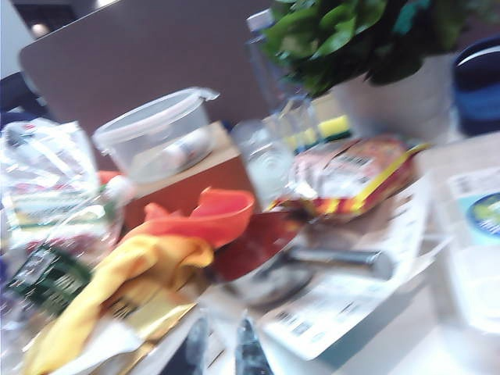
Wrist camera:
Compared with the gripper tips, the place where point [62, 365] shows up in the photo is lower.
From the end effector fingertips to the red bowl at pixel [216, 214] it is 0.290m.
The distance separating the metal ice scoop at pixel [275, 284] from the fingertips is 0.215m.
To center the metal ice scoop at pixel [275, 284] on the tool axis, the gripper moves 0.024m right and 0.149m down.
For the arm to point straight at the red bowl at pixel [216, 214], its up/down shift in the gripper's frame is 0.145m down.
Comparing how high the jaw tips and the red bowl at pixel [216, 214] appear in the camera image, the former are lower.
